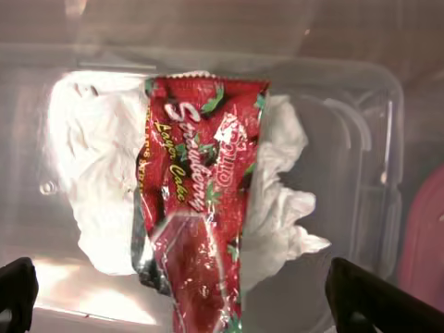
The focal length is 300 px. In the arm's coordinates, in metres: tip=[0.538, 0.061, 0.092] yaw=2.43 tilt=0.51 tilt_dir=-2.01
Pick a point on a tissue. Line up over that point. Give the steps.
Tissue: at (95, 156)
Going straight down, the gripper lands at: (195, 242)
Offset right in the image ≈ -0.063 m
Offset up in the image ≈ 0.043 m
Image right, in the arm's axes = (cos(yaw), sin(yaw)) = (cos(2.43), sin(2.43)) = (-0.757, 0.653)
Image up, in the arm's axes = (-sin(yaw), cos(yaw)) = (-0.653, -0.757)
Move = offset right × image right + offset up × image up = -0.063 × (-0.757, 0.653) + 0.043 × (-0.653, -0.757) = (0.020, -0.074) m
Target = tip + move = (0.538, 0.061) + (0.020, -0.074) = (0.558, -0.013) m
Length of the move = √(0.020² + (-0.074)²) = 0.077 m
Already lined up (within 0.02 m)? 0.077 ≥ 0.02, so no
